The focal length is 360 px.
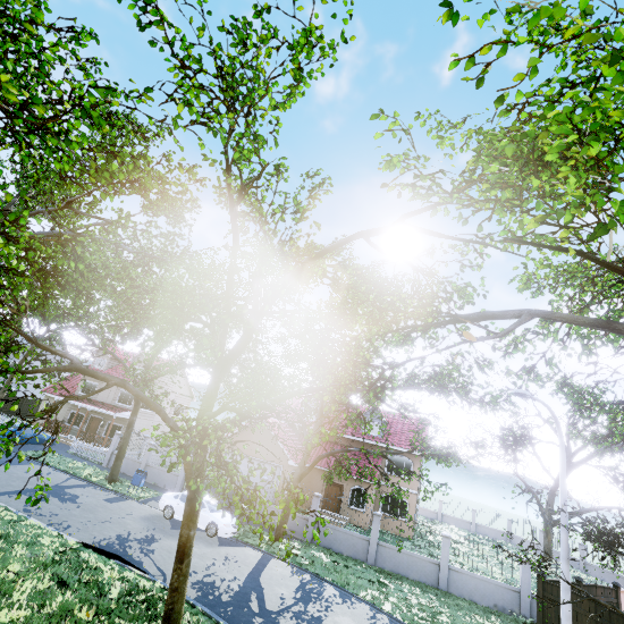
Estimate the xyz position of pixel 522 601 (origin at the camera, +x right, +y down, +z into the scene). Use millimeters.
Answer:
(10061, 13823, 18470)

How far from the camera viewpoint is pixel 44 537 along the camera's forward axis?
13.6m

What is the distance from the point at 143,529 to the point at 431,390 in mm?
14639

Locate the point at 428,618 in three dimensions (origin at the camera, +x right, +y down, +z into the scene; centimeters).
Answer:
(464, 1226, 1542)

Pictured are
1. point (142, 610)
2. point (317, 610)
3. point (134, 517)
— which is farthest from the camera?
point (134, 517)

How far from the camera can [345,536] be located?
21.6 m

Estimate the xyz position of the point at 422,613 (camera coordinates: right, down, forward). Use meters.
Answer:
(4.54, 12.38, 15.84)

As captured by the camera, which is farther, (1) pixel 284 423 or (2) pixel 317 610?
(1) pixel 284 423

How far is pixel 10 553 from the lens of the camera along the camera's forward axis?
11.6 metres

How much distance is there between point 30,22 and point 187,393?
1488 inches

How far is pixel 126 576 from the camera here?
39.6 feet

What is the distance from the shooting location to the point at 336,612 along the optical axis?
14.0 metres

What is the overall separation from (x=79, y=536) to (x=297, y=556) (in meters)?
10.2

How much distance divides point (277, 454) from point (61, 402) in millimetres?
22339

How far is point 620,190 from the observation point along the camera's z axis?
10.1ft

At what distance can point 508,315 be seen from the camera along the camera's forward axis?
729 cm

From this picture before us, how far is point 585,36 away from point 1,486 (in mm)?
25174

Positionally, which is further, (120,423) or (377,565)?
(120,423)

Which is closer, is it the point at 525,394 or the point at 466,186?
the point at 466,186

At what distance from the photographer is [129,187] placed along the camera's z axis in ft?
46.2

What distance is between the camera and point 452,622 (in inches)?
624

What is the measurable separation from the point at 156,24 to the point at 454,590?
25.3 meters

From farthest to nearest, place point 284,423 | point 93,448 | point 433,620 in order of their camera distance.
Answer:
point 284,423, point 93,448, point 433,620
